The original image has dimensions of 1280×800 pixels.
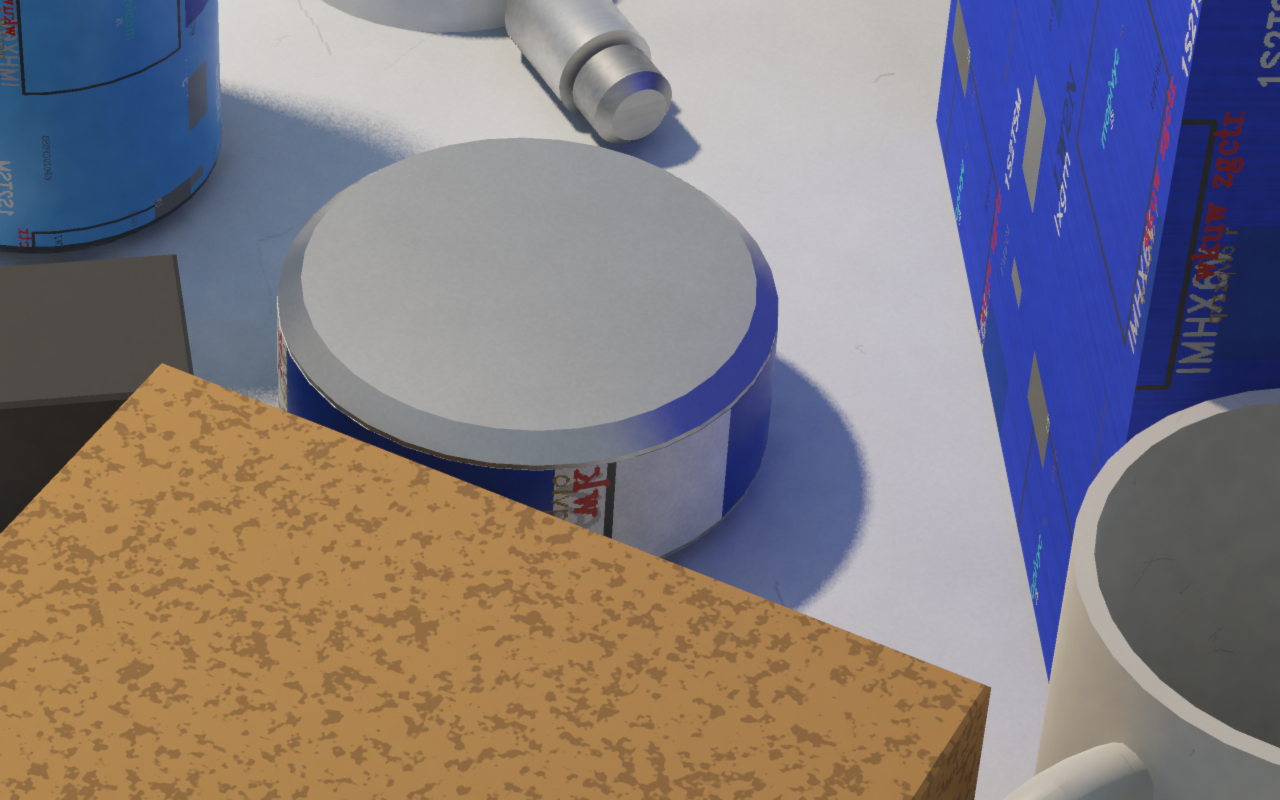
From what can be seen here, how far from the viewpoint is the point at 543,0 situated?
0.775 metres

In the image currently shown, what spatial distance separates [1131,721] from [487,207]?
192mm

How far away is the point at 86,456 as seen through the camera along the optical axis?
64.2cm

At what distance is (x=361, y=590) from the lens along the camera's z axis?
0.623 metres

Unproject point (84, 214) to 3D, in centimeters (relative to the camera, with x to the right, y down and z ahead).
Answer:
(-10.0, -3.3, 73.1)

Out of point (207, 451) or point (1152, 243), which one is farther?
point (207, 451)

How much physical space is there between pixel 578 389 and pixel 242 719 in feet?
0.312

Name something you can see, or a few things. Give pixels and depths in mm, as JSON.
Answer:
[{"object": "plug", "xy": [592, 63], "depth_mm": 764}]

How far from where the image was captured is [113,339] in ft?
2.221

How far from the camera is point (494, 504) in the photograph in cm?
63.8

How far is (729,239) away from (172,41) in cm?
10.7

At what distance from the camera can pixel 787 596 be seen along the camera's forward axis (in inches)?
26.88

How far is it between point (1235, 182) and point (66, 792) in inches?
7.44

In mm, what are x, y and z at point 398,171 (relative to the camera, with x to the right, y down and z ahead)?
(-42, -40, 707)

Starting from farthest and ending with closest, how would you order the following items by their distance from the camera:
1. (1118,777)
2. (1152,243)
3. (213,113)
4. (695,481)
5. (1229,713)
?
(213,113)
(695,481)
(1229,713)
(1152,243)
(1118,777)

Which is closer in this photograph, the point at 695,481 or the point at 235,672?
the point at 235,672

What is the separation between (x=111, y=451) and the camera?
64.3cm

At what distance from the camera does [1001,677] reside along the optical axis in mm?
671
